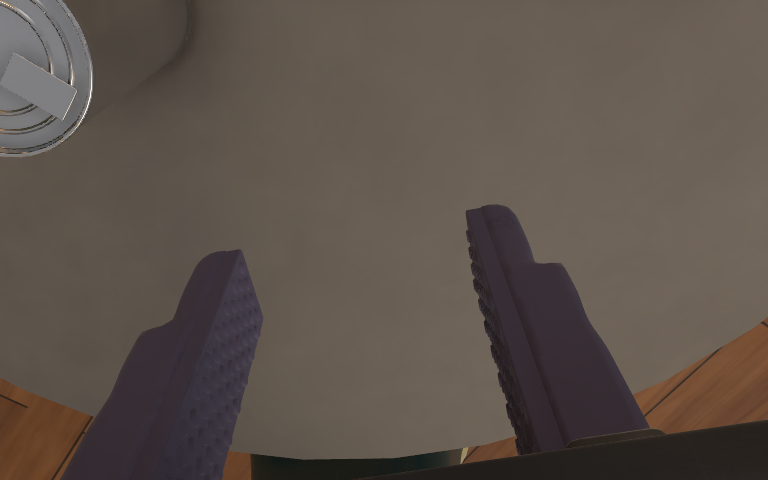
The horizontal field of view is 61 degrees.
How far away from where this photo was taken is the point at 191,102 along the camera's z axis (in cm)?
37.6

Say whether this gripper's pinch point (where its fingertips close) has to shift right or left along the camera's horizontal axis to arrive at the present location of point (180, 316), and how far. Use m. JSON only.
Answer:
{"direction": "left", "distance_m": 0.034}

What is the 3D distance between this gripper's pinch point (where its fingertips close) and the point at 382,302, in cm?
28.8

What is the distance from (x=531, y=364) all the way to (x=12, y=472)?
1.651 metres

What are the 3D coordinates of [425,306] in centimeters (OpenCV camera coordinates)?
(2.8, 4.5, 44.0)

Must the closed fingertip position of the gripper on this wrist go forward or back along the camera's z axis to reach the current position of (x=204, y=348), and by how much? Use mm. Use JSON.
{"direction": "back", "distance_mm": 36}

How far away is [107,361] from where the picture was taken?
1.501ft

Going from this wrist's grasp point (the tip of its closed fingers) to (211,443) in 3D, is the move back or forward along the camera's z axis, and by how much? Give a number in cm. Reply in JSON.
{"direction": "back", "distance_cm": 4.0}

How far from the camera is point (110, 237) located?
414 mm

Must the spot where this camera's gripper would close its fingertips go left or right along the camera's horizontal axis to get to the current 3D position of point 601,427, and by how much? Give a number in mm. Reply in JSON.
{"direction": "right", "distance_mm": 32}

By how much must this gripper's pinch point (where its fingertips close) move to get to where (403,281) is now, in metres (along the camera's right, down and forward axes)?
(0.018, 0.021, 0.279)

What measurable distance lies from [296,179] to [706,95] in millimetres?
244

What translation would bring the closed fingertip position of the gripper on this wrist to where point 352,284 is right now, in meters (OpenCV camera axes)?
(-0.015, 0.023, 0.280)

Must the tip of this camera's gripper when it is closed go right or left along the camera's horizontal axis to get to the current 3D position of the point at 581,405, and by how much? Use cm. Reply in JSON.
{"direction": "right", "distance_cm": 3.1}

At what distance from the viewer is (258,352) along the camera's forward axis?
0.456 m

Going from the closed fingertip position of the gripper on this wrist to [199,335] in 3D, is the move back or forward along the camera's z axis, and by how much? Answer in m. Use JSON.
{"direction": "back", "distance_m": 0.033}

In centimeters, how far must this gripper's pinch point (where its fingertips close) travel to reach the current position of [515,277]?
4.7

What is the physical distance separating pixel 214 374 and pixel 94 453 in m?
0.027

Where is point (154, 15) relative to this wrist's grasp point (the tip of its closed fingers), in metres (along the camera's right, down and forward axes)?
(-0.098, -0.108, 0.144)

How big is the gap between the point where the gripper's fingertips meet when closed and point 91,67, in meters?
0.140
